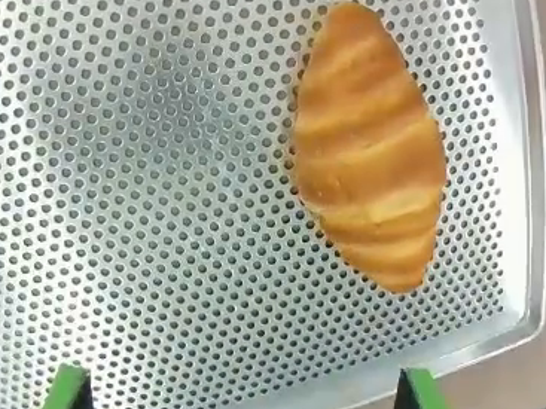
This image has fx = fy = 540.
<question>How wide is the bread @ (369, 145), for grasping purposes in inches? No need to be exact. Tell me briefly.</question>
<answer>Around 3 inches across.</answer>
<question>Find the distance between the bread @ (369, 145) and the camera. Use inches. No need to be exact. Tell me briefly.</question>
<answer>I'd say 9 inches.</answer>
